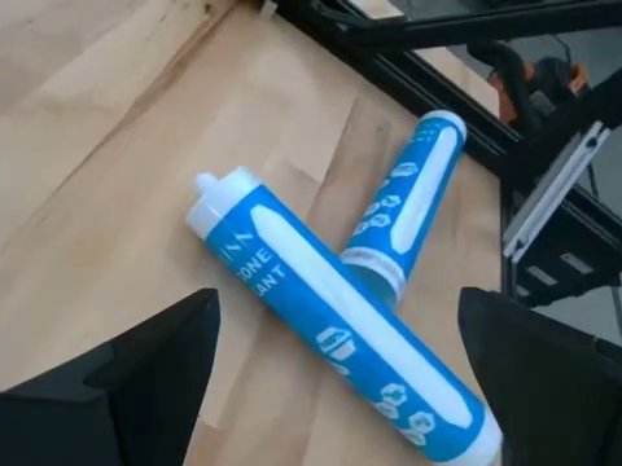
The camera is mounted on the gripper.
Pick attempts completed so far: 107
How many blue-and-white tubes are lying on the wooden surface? There are two blue-and-white tubes on the wooden surface.
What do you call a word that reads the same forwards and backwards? A word that reads the same in both directions is called a palindrome.
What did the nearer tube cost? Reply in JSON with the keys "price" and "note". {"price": null, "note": "The photo doesn't show what the tube cost."}
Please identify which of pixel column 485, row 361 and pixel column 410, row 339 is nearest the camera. Pixel column 485, row 361.
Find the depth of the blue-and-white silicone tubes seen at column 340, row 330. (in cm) Depth: 22.7 centimetres.
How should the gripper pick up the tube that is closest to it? Close the jaws gently across the middle of its round body, then lift it slowly without squeezing hard.
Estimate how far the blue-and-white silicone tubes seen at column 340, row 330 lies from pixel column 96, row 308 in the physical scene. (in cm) About 12.6 centimetres apart.
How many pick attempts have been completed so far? So far, 107 pick attempts have been completed.
